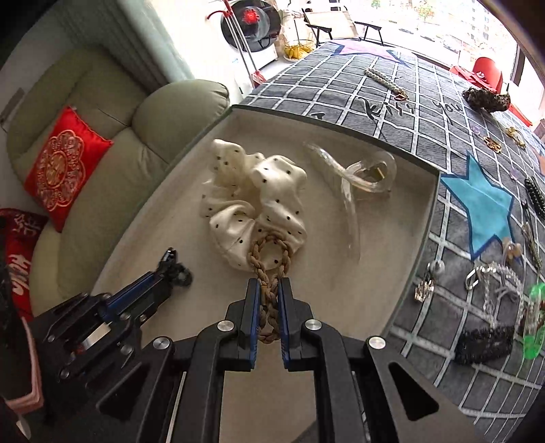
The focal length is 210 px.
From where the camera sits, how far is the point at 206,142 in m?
0.20

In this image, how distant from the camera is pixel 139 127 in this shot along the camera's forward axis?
1.665 feet

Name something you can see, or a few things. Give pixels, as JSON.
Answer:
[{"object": "braided tan hair tie", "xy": [268, 272]}]

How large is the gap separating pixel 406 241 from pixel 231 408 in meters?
0.18

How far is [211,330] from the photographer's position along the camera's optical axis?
73 mm

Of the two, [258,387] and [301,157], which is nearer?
[258,387]

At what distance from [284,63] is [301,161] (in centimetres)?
190.1

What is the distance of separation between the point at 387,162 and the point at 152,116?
0.59 m

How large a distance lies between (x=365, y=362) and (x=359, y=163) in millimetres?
128

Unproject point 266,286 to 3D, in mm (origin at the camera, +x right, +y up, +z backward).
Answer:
(0, -33, -126)

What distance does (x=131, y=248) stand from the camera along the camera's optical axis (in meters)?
0.18

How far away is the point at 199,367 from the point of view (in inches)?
2.11

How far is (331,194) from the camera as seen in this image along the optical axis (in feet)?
0.52

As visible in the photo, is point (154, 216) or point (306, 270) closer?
point (306, 270)

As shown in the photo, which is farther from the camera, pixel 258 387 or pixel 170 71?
pixel 170 71

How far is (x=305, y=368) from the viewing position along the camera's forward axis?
0.07 meters

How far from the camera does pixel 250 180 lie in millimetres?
141

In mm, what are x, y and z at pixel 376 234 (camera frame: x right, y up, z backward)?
(80, -1, -138)
